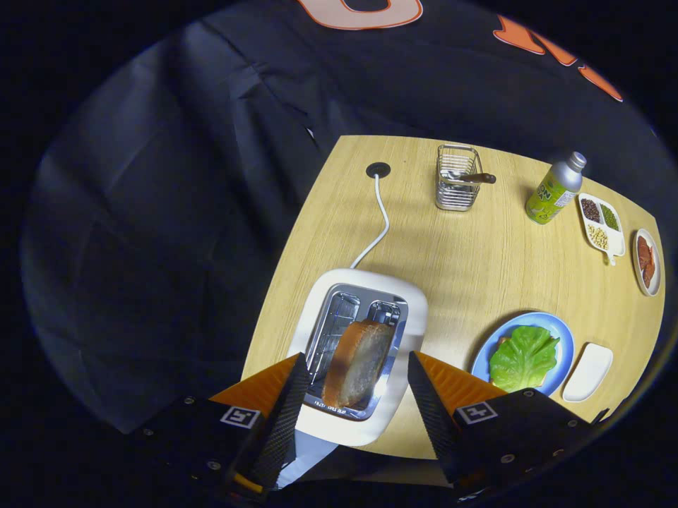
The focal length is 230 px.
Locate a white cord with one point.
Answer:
[387, 226]

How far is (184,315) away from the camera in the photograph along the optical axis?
20.25 inches

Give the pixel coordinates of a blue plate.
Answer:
(566, 337)

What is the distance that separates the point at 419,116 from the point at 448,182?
16.87 inches

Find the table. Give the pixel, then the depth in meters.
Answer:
(463,262), 0.358 meters

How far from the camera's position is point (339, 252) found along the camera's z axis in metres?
0.438

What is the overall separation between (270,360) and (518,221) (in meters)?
0.568

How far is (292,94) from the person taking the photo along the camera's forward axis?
57.6 cm

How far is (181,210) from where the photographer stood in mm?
508

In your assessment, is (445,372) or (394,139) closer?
(445,372)

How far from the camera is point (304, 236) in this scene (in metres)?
0.479

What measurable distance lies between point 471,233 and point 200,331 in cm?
73.2

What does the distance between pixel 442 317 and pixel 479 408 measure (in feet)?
0.993

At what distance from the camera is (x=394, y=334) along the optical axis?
0.640ft

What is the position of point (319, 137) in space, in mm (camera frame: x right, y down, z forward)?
(-82, -510, 784)

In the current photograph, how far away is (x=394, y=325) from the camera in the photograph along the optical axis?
0.655ft

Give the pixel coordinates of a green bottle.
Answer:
[555, 190]

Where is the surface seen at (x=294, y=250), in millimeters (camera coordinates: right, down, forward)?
(-91, -10, 471)

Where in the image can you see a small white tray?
(587, 372)

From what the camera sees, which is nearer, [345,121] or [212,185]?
[212,185]

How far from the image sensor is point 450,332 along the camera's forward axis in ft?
1.041

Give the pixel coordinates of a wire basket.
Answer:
(458,187)

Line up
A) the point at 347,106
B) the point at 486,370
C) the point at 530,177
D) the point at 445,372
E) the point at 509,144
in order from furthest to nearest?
the point at 347,106 → the point at 509,144 → the point at 530,177 → the point at 486,370 → the point at 445,372
